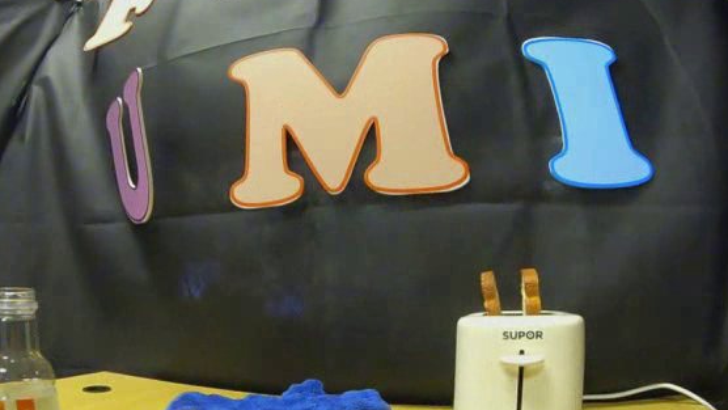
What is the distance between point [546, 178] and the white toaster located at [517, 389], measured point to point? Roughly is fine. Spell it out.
thirty-seven centimetres

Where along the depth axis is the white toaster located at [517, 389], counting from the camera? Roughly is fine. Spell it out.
thirty-two centimetres

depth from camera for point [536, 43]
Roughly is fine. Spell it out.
sixty-two centimetres

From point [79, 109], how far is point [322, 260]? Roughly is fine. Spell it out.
seventy-eight centimetres

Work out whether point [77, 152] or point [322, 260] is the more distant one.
point [77, 152]

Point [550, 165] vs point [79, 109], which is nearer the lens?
point [550, 165]

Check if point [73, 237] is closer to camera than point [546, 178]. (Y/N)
N

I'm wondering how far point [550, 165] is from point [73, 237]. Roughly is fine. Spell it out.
ninety-seven centimetres

